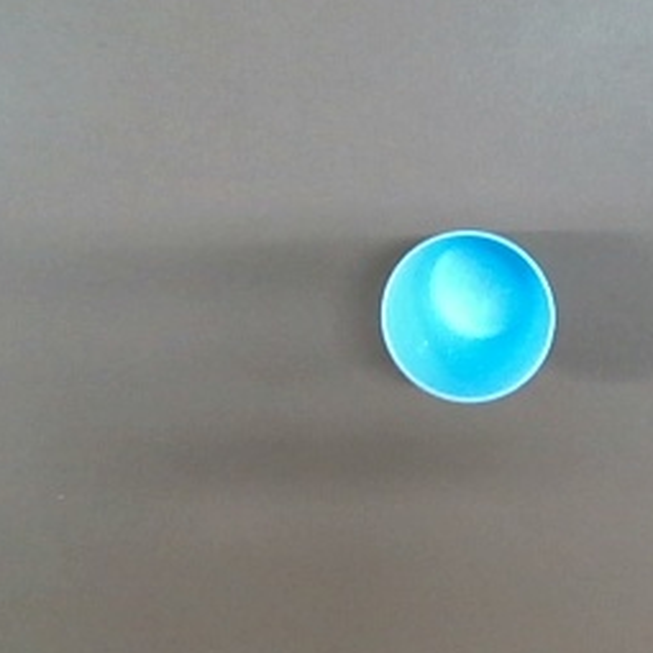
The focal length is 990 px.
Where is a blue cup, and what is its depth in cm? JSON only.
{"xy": [467, 318], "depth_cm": 49.8}
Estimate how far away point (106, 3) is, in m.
0.486
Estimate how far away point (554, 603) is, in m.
0.558
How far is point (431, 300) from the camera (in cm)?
49.4
